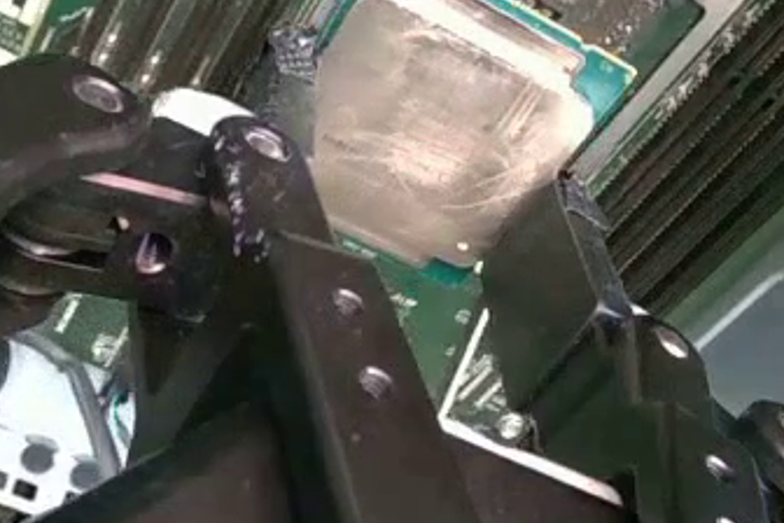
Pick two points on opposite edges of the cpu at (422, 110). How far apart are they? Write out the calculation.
True span ≈ 4.2 cm
Opposite edges: (318, 51), (544, 181)
Span in the image = √((544 − 318)² + (181 − 51)²) = 261 px
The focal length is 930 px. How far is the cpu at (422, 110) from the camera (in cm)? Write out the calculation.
Depth = focal length × true span ÷ span in the image = 930 × 4.2 ÷ 261 = 15.0 cm
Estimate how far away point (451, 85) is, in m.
0.139
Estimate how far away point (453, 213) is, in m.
0.153
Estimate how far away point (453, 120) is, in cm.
14.3
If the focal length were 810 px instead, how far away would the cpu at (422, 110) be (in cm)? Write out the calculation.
Depth = focal length × true span ÷ span in the image = 810 × 4.2 ÷ 261 = 13.0 cm
